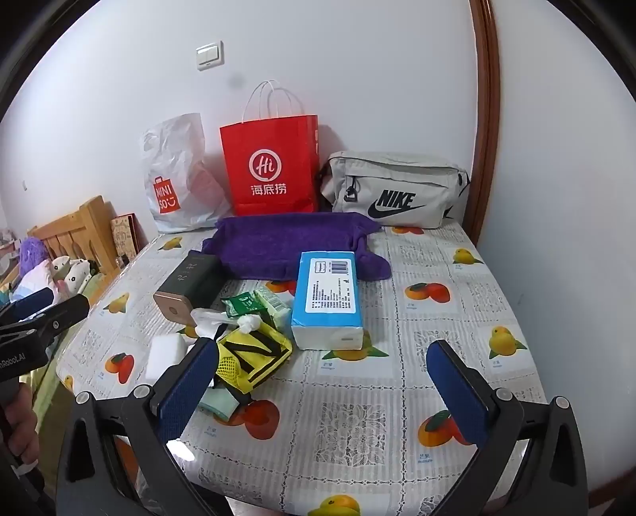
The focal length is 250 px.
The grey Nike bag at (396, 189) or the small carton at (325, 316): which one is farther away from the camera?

The grey Nike bag.

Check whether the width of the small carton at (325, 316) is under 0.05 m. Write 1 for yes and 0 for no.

0

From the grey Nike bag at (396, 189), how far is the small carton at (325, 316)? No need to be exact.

39 cm.

